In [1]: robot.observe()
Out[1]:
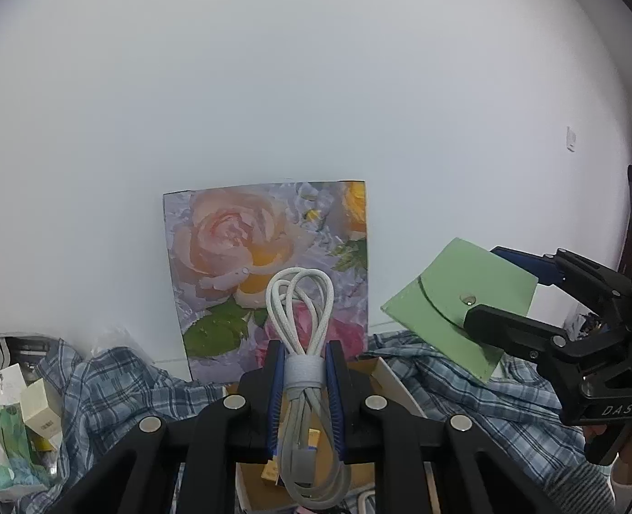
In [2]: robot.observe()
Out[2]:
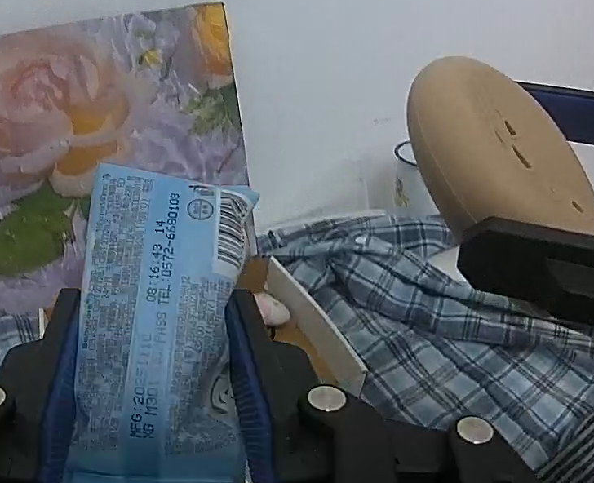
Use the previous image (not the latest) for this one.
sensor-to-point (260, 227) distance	39 cm
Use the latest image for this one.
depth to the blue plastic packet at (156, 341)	10 cm
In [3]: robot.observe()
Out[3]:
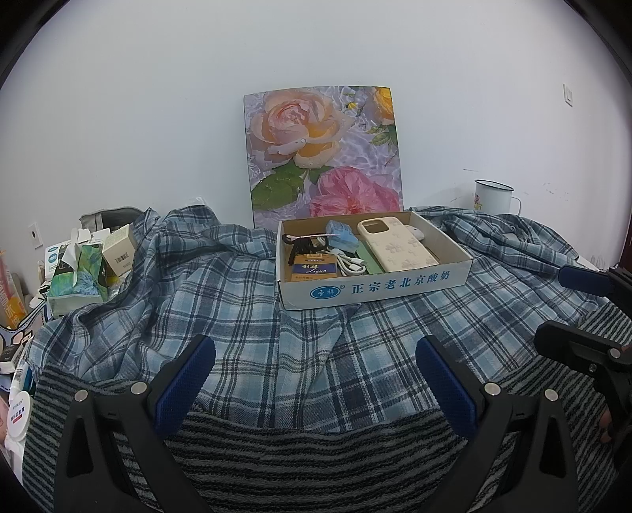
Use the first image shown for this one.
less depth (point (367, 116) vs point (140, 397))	point (140, 397)
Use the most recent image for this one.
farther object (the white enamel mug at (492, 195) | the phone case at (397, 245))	the white enamel mug
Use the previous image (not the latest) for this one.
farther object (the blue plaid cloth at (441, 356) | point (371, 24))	point (371, 24)
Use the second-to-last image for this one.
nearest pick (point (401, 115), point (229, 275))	point (229, 275)
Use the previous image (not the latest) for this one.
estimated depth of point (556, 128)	16 cm
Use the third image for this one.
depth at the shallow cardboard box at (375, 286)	26 cm
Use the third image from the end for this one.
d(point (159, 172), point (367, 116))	33 cm
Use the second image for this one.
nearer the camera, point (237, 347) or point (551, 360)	point (237, 347)
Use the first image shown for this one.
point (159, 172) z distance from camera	34 cm
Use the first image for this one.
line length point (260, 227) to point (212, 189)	9 cm
